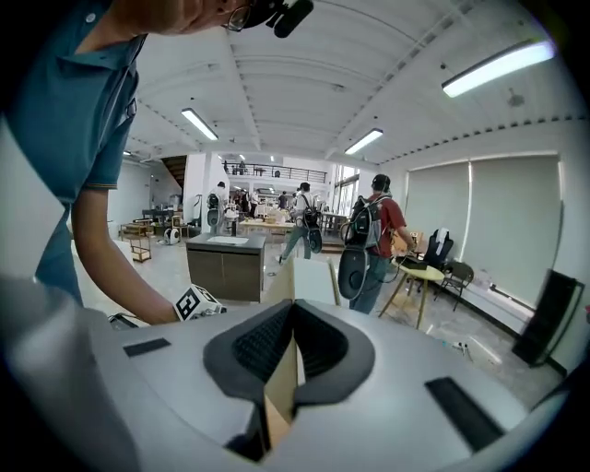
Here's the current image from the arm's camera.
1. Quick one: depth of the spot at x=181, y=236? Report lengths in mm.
About 3492 millimetres from the camera.
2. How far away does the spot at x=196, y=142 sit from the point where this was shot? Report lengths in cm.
Approximately 303.1 centimetres.
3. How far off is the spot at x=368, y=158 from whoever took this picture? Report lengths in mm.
It's roughly 3518 millimetres from the lens.
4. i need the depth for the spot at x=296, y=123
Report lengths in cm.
Looks like 230.7 centimetres.
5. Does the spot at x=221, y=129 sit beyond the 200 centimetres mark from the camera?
yes
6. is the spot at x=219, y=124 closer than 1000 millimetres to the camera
no
